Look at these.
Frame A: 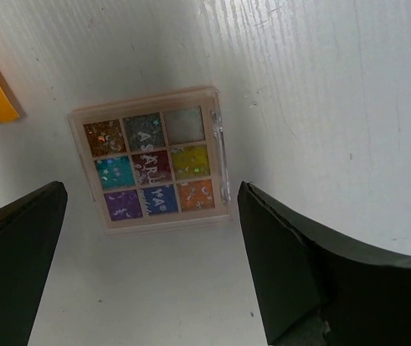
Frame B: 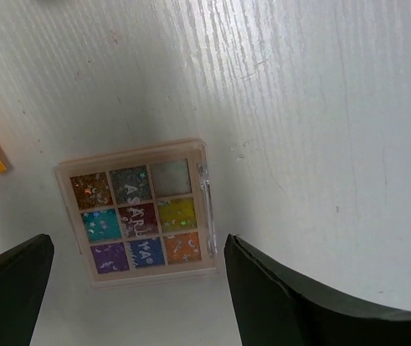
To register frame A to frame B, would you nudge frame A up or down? down
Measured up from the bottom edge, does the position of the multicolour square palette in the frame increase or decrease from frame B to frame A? increase
